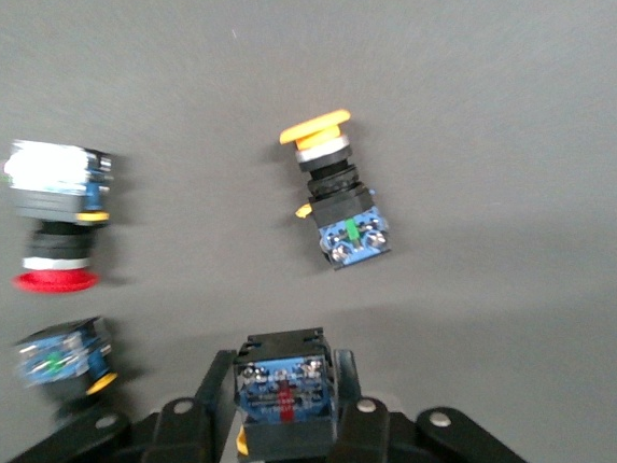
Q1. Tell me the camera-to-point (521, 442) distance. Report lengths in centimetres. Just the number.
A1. 27.0

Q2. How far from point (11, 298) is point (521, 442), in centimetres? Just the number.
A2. 33.4

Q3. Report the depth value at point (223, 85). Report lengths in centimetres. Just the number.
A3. 23.2

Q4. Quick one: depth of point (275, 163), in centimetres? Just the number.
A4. 24.0

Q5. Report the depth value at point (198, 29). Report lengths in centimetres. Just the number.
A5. 22.7

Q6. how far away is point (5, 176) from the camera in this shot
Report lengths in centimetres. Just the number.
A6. 23.5

